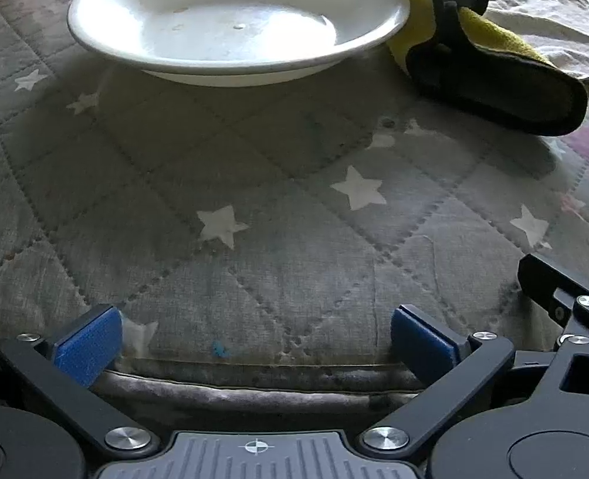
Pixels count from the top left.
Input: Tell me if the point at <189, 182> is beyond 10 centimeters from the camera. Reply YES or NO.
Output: YES
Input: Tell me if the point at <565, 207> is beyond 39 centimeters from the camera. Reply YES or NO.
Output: NO
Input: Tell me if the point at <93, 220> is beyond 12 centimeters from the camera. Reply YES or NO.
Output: YES
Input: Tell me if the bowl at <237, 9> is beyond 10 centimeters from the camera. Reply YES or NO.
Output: YES
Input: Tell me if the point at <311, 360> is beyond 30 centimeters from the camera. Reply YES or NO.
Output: NO
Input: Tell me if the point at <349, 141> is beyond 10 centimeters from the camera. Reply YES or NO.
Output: YES
